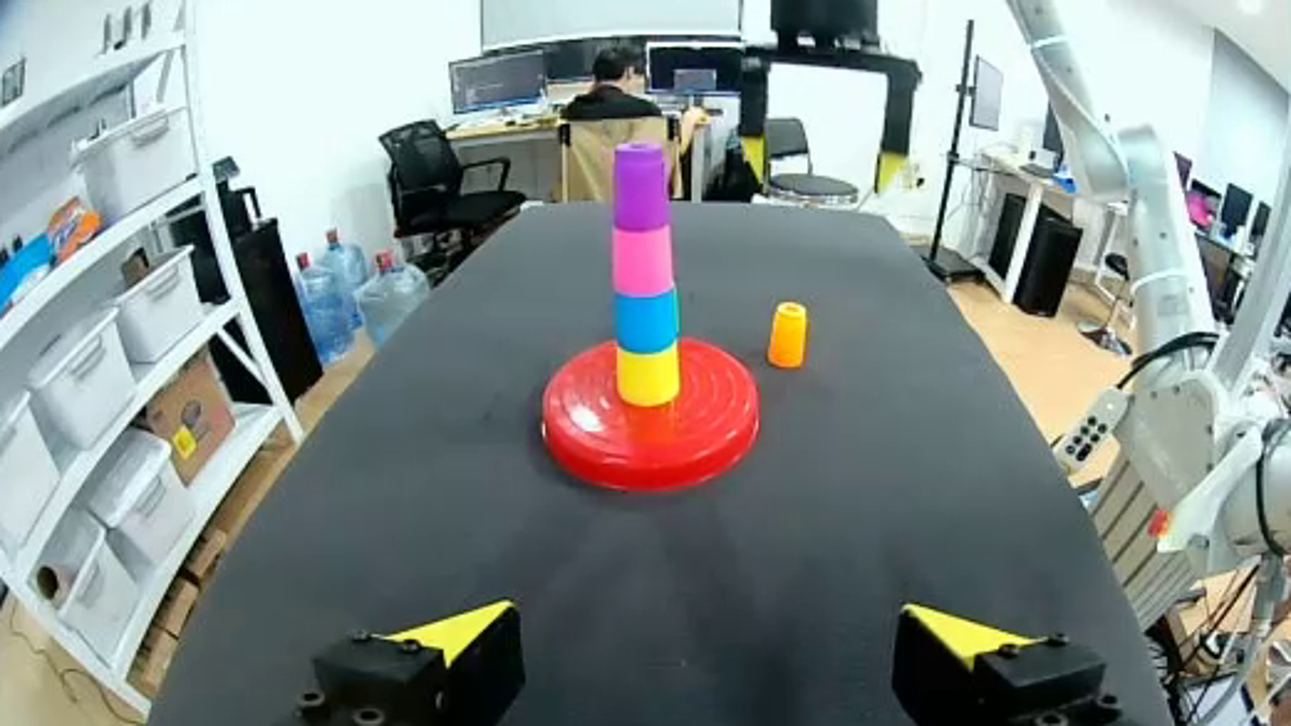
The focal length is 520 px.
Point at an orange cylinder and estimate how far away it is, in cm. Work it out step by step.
Location: (786, 335)
Endpoints: (784, 369), (794, 302)
Apparent size = √((794 - 784)² + (369 - 302)²) = 68 px
Physical size ≈ 6.2 cm
Distance = focal length × physical size / apparent size = 520 × 6.2 / 68 = 47.4 cm
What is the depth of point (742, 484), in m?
0.366
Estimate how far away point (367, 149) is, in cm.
201.7
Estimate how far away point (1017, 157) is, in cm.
243.5
